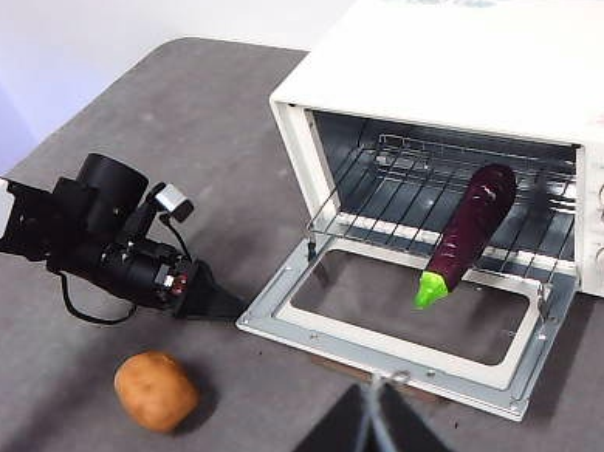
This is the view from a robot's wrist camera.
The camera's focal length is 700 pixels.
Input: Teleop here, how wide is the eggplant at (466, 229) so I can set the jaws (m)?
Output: 0.040
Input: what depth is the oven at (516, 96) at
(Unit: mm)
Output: 577
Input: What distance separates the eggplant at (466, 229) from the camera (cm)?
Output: 61.5
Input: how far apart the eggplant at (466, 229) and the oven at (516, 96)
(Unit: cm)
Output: 12.0
